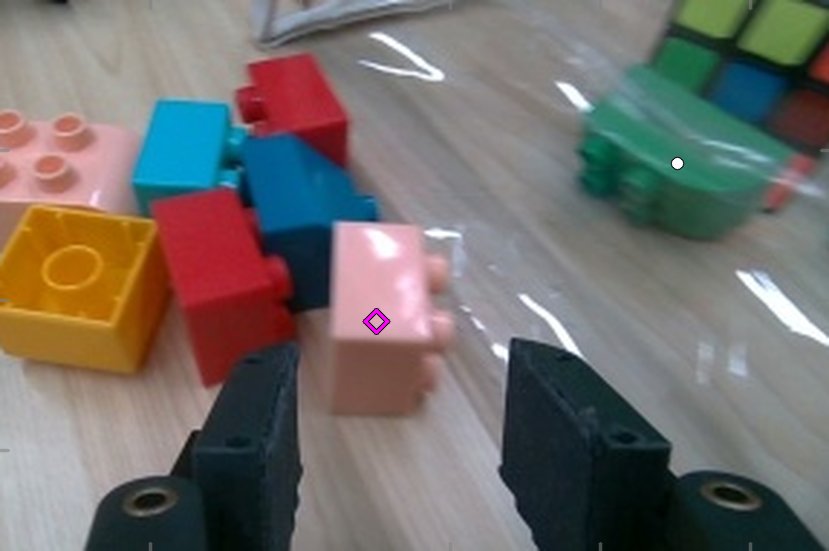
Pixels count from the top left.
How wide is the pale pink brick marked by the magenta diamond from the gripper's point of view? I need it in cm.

Approximately 2.4 centimetres.

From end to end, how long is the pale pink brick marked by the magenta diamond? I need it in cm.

Approximately 4.2 centimetres.

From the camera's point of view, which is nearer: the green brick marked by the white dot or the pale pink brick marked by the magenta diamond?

The pale pink brick.

